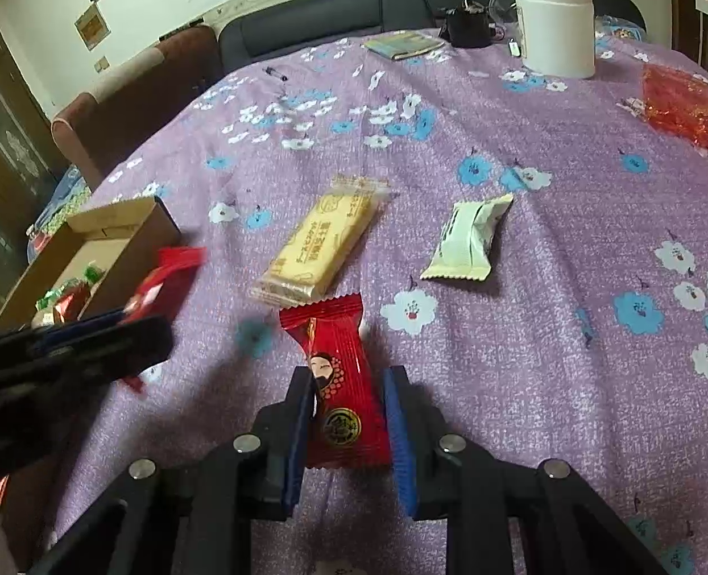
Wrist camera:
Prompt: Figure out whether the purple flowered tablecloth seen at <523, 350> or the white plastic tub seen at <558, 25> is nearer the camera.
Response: The purple flowered tablecloth

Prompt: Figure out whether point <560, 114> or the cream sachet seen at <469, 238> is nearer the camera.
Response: The cream sachet seen at <469, 238>

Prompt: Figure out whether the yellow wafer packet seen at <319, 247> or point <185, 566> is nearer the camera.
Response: Point <185, 566>

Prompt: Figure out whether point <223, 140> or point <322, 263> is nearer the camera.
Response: Point <322, 263>

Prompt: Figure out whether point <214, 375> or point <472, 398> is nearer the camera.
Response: Point <472, 398>

